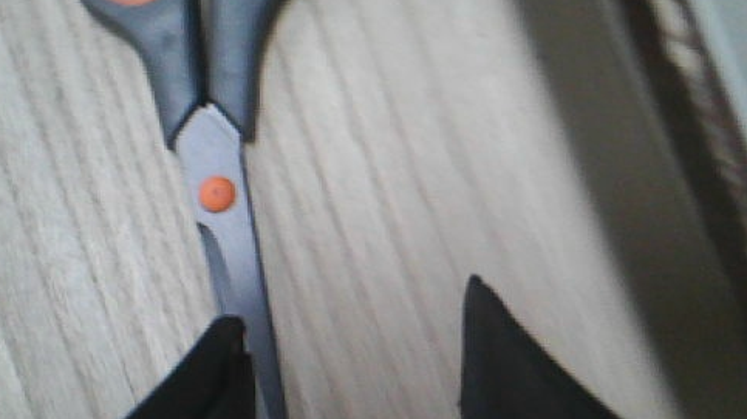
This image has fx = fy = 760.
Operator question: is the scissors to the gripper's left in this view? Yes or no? Yes
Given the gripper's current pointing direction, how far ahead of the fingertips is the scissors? 10.1 centimetres
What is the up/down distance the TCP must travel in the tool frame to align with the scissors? Up 1.8 centimetres
